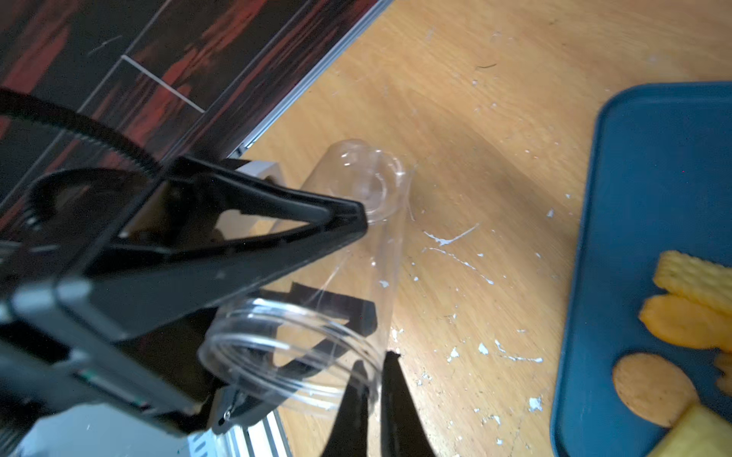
closest to cam between point <521, 181> and the metal rail at <273, 115>?
Point <521, 181>
Would you say the blue tray at <653, 158> or point <467, 117> is farther from the camera?
Point <467, 117>
Tell me the distance from the viewpoint to point <611, 195>. Roughly is fine.
22 cm
Can you tell if point <637, 130> is more than 10 cm away from the camera? Answer yes or no.
Yes
how far between the blue tray at <653, 158> and the metal rail at <273, 115>
Roughly is fine.
48 cm
Estimate how far from the lens point <548, 180> is. Roughly is fine.
24 cm
In this picture, how far from the camera is point <638, 216>? Roughly is fine.
21 cm
What's the distance from my viewpoint to point <662, 93>? Roughly is fine.
22 cm
